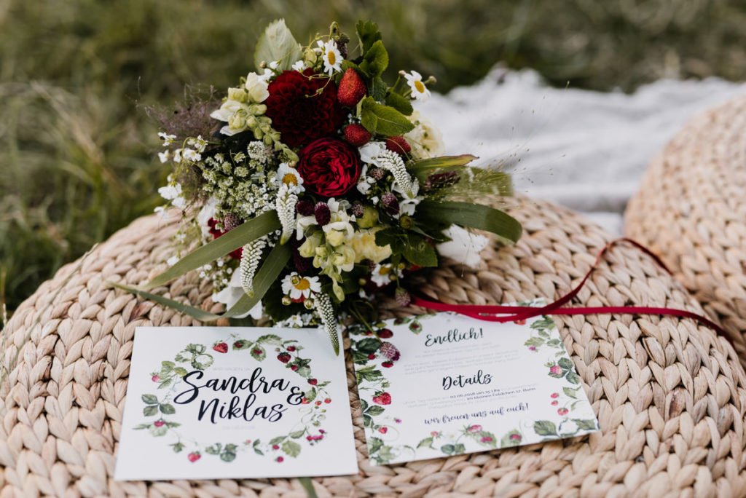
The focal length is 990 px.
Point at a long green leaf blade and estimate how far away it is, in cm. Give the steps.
Pixel: (241, 305)
Endpoints: (111, 284), (288, 258)
Span in pixels = sqrt((288 - 111)**2 + (284 - 258)**2) = 179 px
Actual span ~ 11.9 cm
Distance from the camera = focal length * actual span / span in pixels = 990 * 11.9 / 179 = 65.8 cm
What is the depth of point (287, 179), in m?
0.645
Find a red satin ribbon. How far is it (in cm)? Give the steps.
Pixel: (555, 306)
Endpoints: (411, 303), (716, 323)
Span in pixels = sqrt((716 - 411)**2 + (323 - 303)**2) = 306 px
Actual span ~ 21.9 cm
Distance from the camera = focal length * actual span / span in pixels = 990 * 21.9 / 306 = 70.9 cm
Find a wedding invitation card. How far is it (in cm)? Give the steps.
Pixel: (465, 386)
Endpoints: (358, 384), (581, 386)
Span in pixels = sqrt((581 - 358)**2 + (386 - 384)**2) = 223 px
Actual span ~ 15.0 cm
Distance from the camera = focal length * actual span / span in pixels = 990 * 15.0 / 223 = 66.6 cm
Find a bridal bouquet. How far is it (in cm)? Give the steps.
Pixel: (317, 184)
Endpoints: (162, 211), (505, 175)
Span in pixels = sqrt((505 - 162)**2 + (211 - 175)**2) = 345 px
Actual span ~ 22.9 cm
Distance from the camera = focal length * actual span / span in pixels = 990 * 22.9 / 345 = 65.7 cm
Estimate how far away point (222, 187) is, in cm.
64.5
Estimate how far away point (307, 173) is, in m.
0.640
